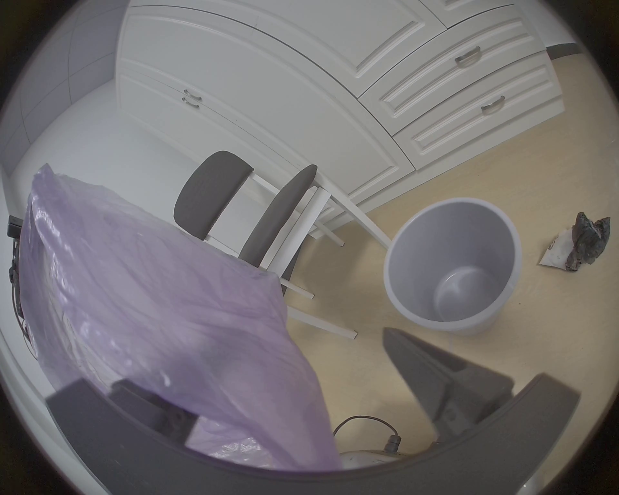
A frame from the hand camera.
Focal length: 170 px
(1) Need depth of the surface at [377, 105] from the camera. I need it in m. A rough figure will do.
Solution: 0.43
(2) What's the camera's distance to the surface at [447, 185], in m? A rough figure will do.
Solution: 0.51
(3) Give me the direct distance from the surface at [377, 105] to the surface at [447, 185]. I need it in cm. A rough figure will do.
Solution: 39
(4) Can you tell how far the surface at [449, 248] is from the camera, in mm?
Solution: 316
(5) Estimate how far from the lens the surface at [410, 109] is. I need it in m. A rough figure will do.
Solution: 0.40
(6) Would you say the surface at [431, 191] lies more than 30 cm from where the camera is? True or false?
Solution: True
